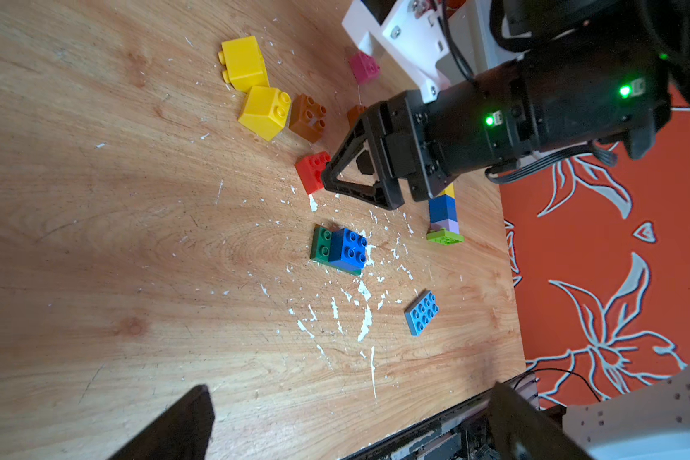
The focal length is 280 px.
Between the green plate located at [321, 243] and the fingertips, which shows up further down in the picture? The fingertips.
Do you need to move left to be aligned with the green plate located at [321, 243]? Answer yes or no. Yes.
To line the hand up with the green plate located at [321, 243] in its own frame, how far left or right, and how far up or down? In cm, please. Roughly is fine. left by 3, down by 4
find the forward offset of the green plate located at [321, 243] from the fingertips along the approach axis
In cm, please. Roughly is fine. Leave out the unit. 19
